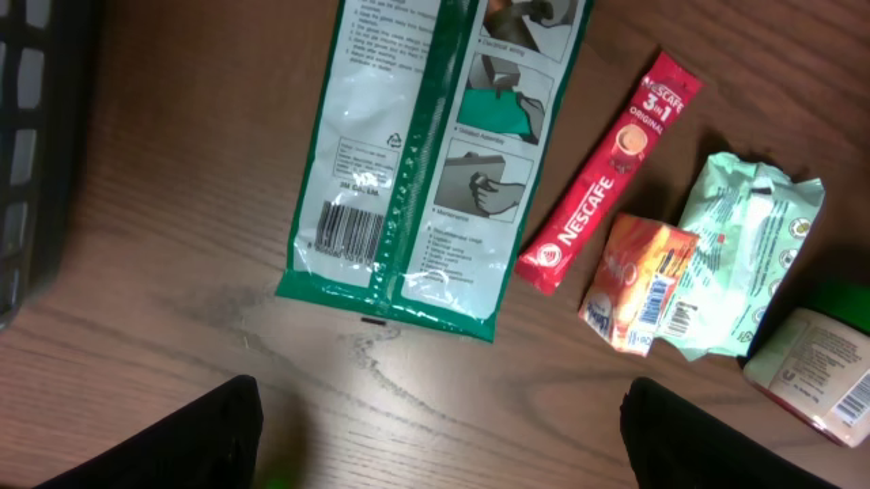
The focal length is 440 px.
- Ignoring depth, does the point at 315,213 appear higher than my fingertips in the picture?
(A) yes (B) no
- A
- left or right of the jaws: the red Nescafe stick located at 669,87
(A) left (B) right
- B
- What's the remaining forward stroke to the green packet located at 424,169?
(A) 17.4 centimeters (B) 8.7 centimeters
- A
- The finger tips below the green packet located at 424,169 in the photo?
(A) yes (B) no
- A
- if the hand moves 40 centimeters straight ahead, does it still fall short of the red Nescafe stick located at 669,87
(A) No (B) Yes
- A
